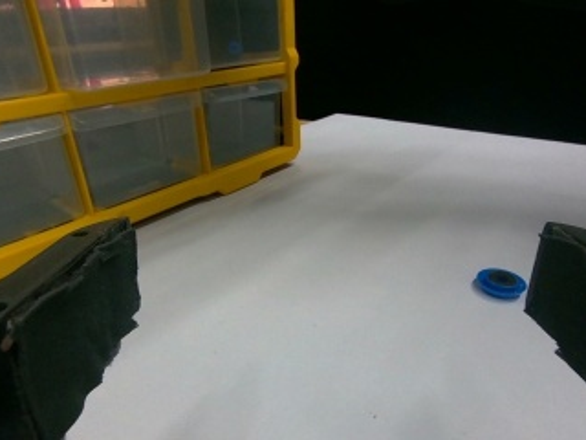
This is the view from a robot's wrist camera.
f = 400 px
How far is it from the surface at <312, 173> over to the surface at <295, 404>?
Options: 47.2 centimeters | 71.2 centimeters | 31.3 centimeters
=> 31.3 centimeters
How far is it from the surface at <277, 79> over to the surface at <180, 310>?
Options: 7.4 centimeters | 28.5 centimeters | 14.5 centimeters
=> 28.5 centimeters
How far is it from the surface at <585, 301> over to the surface at <290, 160>?
Options: 41.6 centimeters | 14.4 centimeters | 24.5 centimeters
=> 41.6 centimeters
Range to the surface at <295, 404>?
Options: 18.5 centimeters | 8.6 centimeters
=> 18.5 centimeters
How far back from the lens is the surface at <585, 301>?
Options: 3.4 centimeters | 11.9 centimeters | 7.9 centimeters | 5.2 centimeters
=> 7.9 centimeters
please estimate depth for the surface at <277, 79>
Options: 43.4 centimeters | 154.1 centimeters | 81.8 centimeters | 290.5 centimeters
=> 43.4 centimeters
camera to the surface at <180, 310> distance pls
Options: 10.8 centimeters | 37.8 centimeters | 16.4 centimeters | 24.9 centimeters
=> 24.9 centimeters
Check if the surface at <398, 107> is closer to camera than the surface at <312, 173>.
Options: Yes | No
=> No
